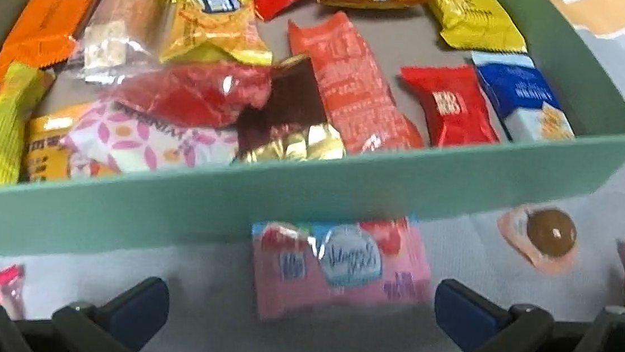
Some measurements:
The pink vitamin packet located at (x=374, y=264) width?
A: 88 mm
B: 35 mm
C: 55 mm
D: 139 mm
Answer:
B
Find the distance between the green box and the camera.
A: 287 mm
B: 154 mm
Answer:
B
